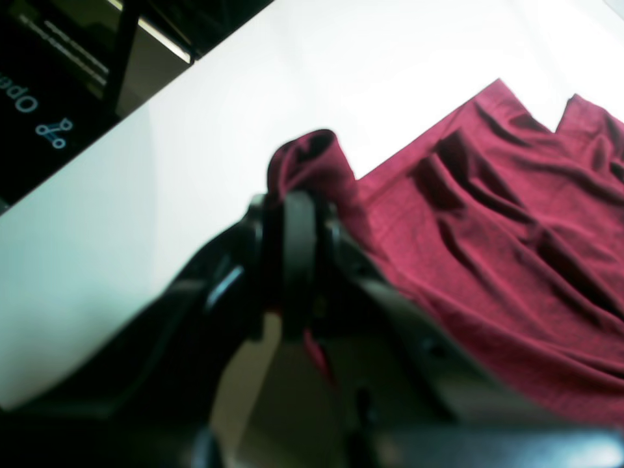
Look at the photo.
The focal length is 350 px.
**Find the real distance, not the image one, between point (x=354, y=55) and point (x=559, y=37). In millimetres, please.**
262 mm

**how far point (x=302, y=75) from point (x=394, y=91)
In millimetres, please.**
86 mm

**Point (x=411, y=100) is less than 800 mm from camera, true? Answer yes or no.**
yes

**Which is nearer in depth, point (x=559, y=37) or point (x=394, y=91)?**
point (x=394, y=91)

